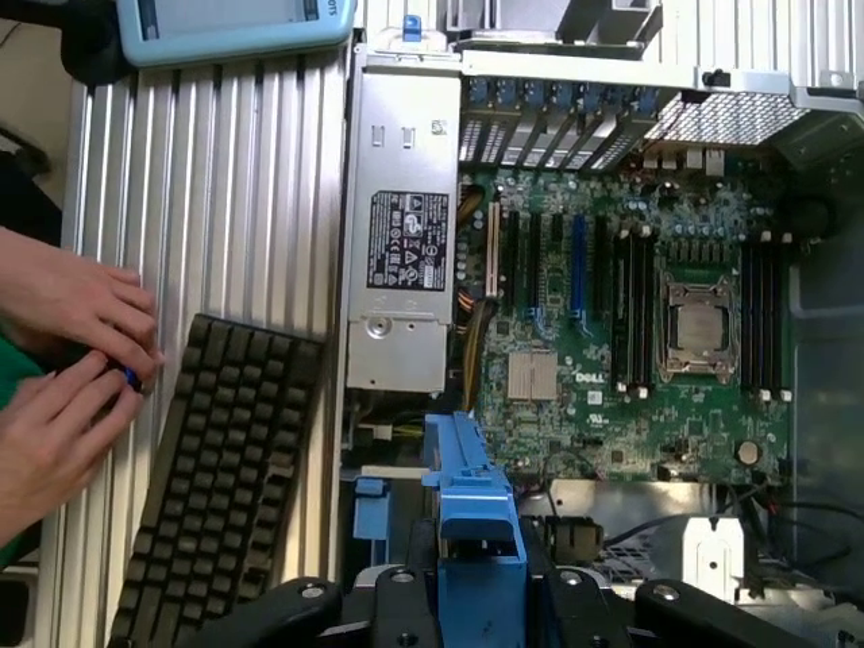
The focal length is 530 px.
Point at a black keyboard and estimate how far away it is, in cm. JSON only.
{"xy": [216, 474], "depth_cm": 47.7}
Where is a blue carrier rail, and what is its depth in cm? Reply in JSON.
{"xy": [474, 520], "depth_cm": 11.0}
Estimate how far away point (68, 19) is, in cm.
46.9
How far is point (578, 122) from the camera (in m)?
0.413
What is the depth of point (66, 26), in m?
0.475
